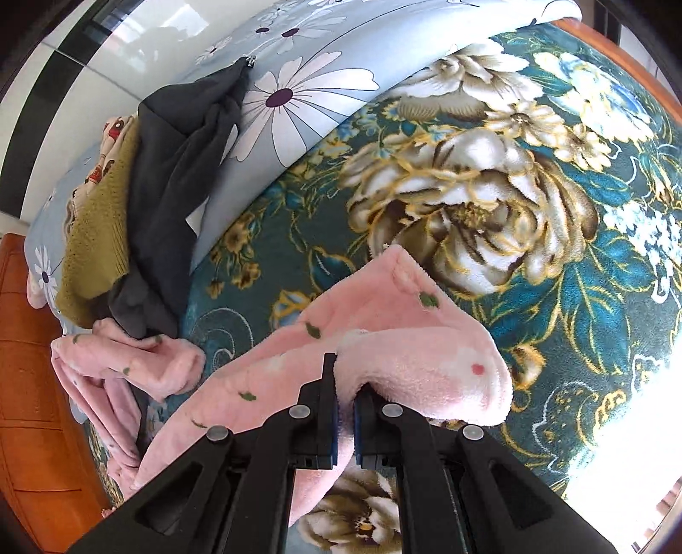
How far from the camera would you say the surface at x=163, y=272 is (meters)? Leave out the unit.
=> 0.264
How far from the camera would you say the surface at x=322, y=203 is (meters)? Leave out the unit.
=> 0.237
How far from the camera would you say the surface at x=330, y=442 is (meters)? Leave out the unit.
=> 0.069
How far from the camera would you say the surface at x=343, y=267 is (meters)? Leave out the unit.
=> 0.216
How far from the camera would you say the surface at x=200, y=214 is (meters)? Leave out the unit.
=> 0.253
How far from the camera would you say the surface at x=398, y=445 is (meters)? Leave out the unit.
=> 0.068
